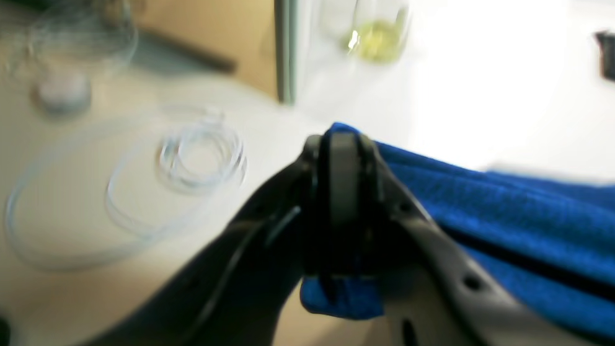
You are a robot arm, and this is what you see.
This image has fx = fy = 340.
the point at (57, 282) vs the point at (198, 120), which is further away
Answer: the point at (198, 120)
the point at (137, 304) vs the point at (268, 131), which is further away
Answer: the point at (268, 131)
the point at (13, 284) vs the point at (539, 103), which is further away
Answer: the point at (539, 103)
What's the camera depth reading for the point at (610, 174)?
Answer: 0.398 m
